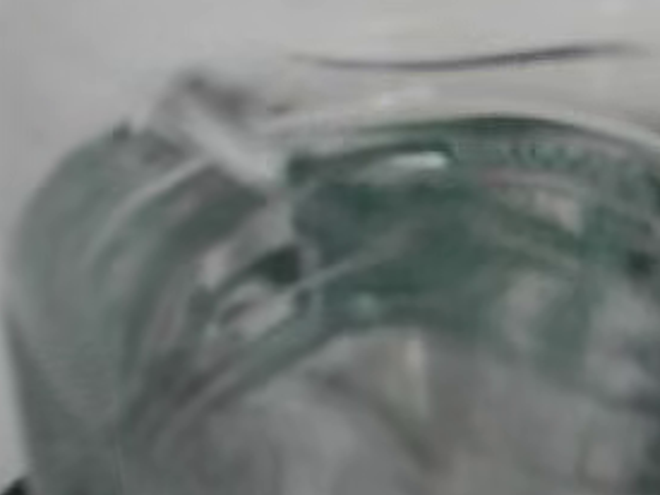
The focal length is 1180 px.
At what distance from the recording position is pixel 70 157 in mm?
270

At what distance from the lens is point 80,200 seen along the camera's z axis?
0.255 m

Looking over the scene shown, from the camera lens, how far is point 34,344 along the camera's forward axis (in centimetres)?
21.9

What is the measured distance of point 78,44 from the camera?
31.9 cm

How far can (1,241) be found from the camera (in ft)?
0.803

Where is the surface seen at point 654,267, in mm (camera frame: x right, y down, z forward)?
(65, 4, 234)

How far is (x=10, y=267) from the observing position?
0.779 feet

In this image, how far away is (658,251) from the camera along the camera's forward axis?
0.784ft

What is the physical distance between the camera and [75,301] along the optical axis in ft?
0.744

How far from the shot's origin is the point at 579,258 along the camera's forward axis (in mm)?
234
